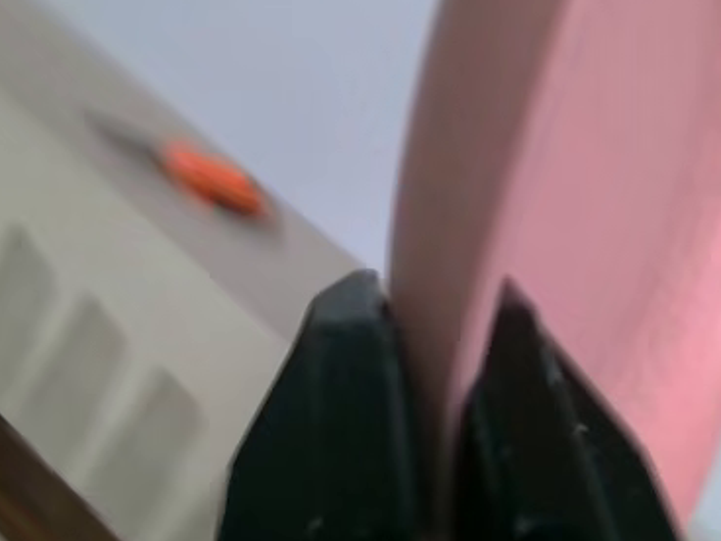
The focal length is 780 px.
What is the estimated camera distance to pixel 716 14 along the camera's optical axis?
16.5 centimetres

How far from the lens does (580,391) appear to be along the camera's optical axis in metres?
0.069

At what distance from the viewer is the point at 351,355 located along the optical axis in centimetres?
6.9

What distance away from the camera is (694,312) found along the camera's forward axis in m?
0.194

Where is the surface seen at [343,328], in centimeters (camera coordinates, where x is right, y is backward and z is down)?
(-0.2, -7.2, 0.5)

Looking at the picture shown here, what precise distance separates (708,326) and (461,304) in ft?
0.499

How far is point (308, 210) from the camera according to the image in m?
0.673

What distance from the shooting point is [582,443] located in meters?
0.065

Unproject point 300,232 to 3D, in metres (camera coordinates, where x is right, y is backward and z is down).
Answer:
(-0.052, -0.673, -0.034)

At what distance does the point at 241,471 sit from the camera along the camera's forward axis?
63mm

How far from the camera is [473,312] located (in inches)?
2.62

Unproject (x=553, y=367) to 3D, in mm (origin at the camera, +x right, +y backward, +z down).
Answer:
(17, -70, 9)

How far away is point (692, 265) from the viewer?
0.191m
